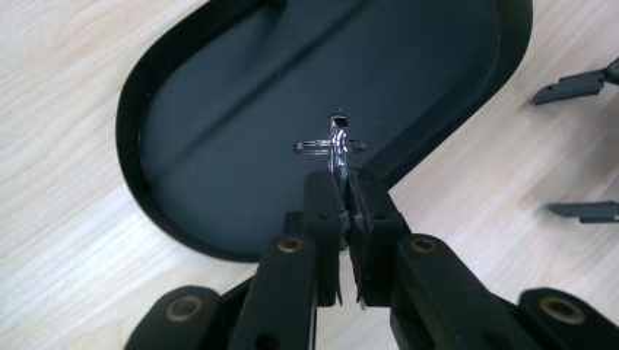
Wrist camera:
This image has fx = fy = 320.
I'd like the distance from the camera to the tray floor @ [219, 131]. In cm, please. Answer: 20.9 centimetres
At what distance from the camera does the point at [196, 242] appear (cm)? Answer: 20.1 centimetres
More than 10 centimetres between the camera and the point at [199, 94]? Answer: yep
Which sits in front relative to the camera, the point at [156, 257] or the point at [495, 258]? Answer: the point at [156, 257]
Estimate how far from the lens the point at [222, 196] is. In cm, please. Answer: 20.7 centimetres
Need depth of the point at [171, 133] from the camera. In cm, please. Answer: 20.4 centimetres
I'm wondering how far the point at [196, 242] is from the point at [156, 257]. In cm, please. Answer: 2.6 centimetres
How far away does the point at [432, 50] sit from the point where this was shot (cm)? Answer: 23.7 centimetres
